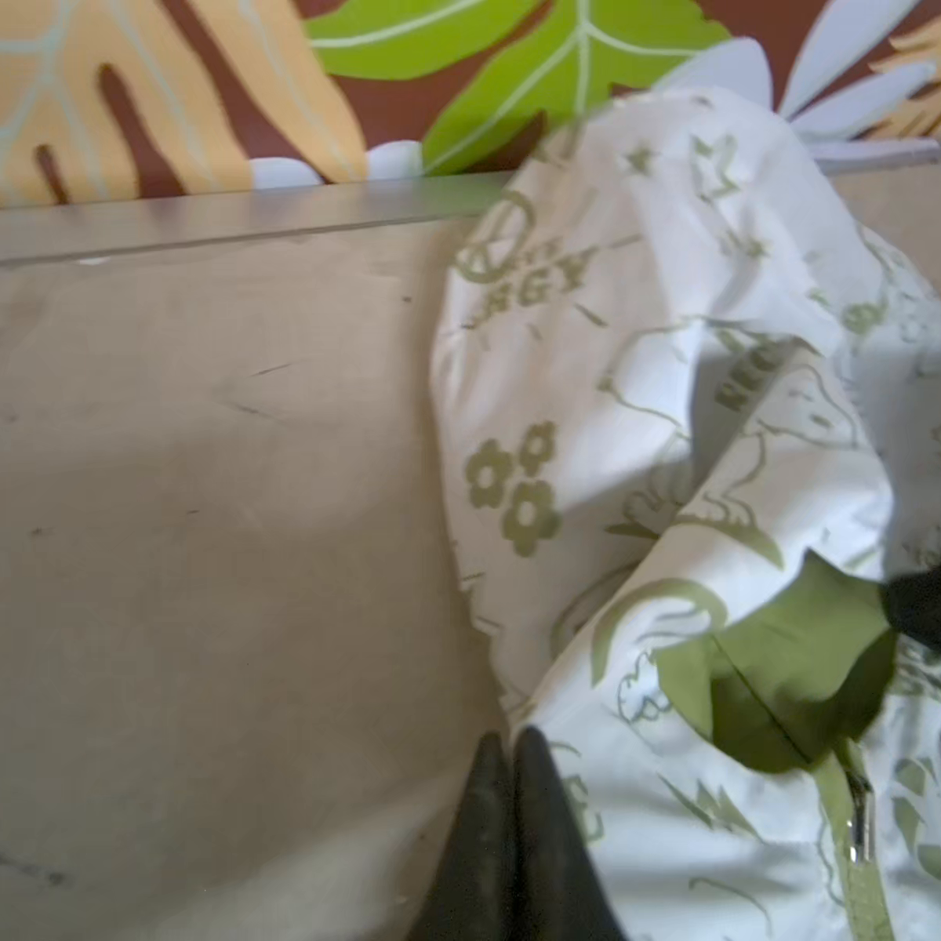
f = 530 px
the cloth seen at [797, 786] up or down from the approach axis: down
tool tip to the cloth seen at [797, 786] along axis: 2.2 cm
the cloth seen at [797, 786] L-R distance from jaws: 7.3 cm right
